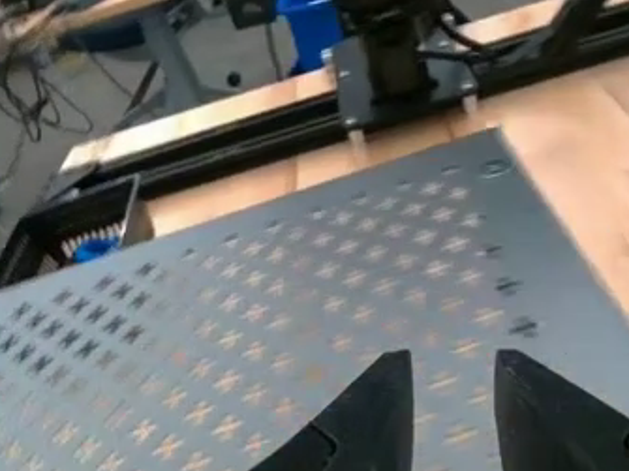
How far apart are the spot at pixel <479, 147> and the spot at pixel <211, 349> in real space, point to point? About 12 cm
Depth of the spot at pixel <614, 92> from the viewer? About 49 cm
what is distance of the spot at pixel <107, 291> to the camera About 22 cm
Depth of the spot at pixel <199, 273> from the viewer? About 21 cm
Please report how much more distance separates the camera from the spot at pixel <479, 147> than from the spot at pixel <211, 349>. About 4 cm
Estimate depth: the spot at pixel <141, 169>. About 65 cm
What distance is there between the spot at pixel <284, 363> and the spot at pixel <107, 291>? About 9 cm
